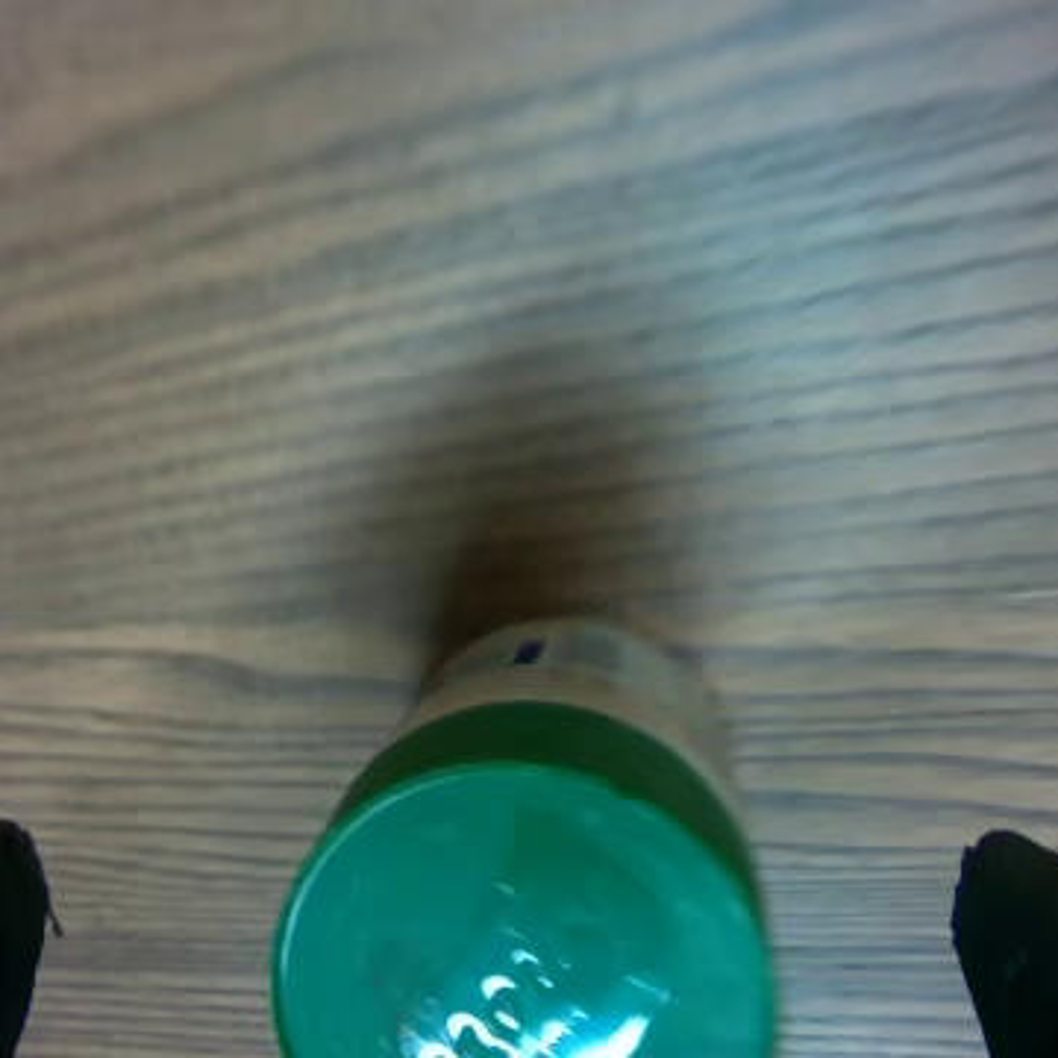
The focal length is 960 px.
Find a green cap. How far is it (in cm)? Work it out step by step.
Position in the image: (518, 924)
Edge pixels: (286, 911), (756, 911)
Size in pixels = 756 − 286 = 470 px
Real size ≈ 5.7 cm
Distance = focal length × real size / size in pixels = 960 × 5.7 / 470 = 11.6 cm
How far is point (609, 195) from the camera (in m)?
0.19
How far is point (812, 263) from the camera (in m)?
0.18
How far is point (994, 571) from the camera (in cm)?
18.7
